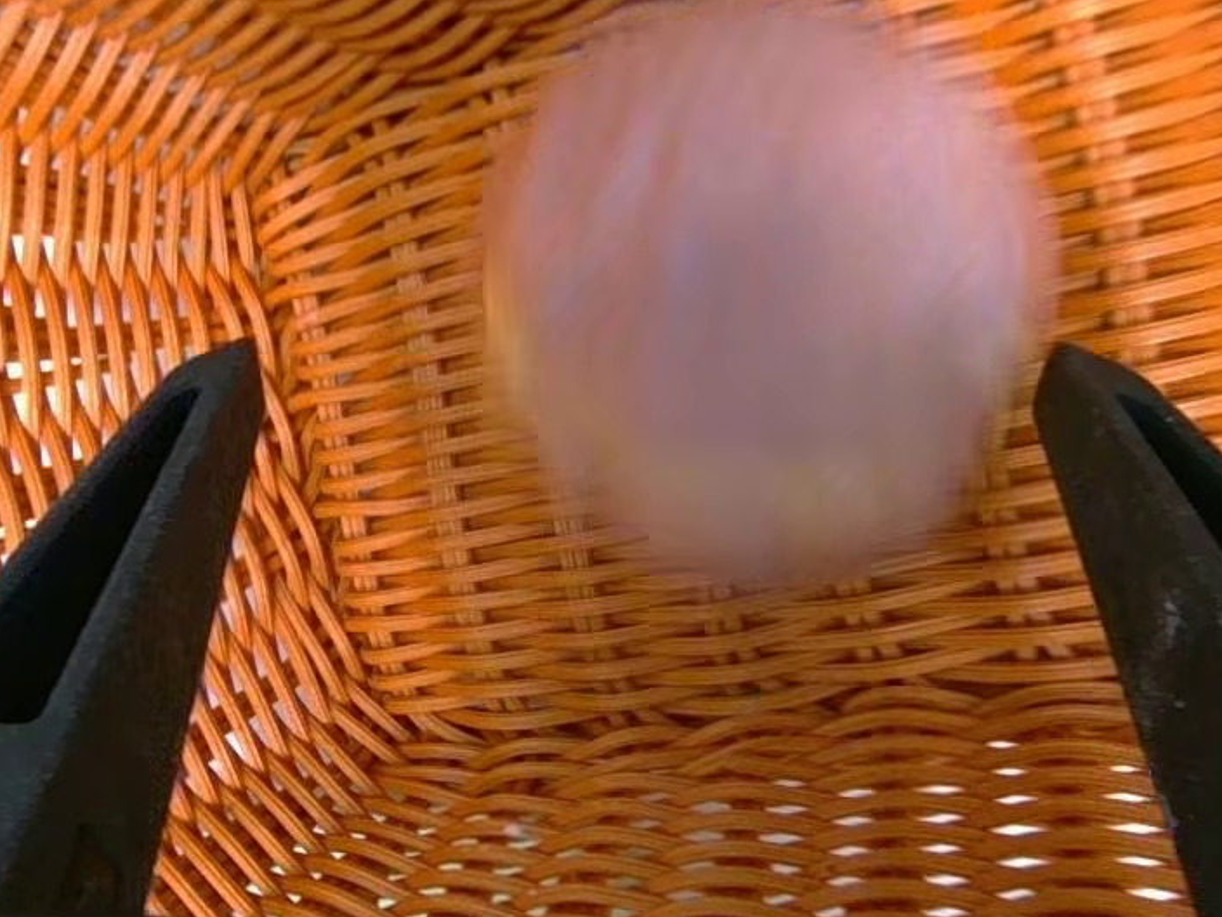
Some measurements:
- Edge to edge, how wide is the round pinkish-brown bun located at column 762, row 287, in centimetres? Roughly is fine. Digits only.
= 9
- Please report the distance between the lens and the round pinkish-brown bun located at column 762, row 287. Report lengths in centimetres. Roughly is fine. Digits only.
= 18
